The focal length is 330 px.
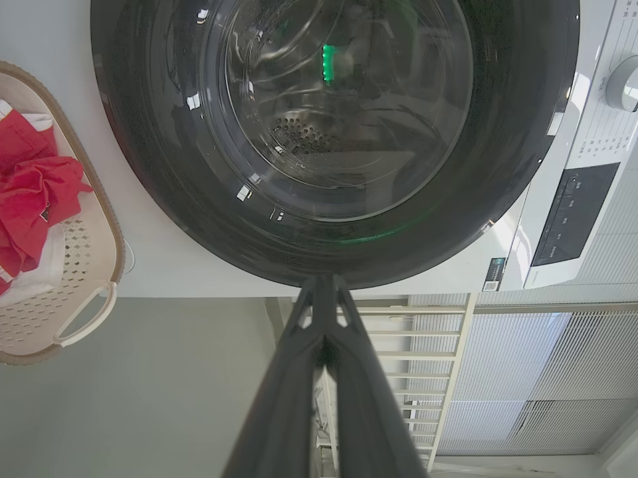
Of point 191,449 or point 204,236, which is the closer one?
point 204,236

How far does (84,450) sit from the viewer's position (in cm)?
56.0

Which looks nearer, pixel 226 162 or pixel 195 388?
pixel 226 162

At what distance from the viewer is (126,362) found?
26.65 inches

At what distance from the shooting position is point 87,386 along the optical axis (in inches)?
22.45

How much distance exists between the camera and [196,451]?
0.99 meters

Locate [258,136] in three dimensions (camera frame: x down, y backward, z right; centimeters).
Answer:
(-13.7, -43.8, -8.0)

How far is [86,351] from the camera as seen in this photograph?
56.7 centimetres

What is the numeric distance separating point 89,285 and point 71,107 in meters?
0.25

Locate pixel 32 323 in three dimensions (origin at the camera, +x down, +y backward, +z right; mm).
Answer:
(110, -405, -372)

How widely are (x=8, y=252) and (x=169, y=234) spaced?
0.597ft

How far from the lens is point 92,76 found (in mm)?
401

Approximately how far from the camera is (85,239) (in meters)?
0.47

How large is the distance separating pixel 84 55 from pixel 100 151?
115 mm

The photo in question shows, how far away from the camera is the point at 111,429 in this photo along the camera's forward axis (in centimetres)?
63.0

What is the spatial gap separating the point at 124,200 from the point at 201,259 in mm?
136

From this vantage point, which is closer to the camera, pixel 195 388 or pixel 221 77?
pixel 221 77
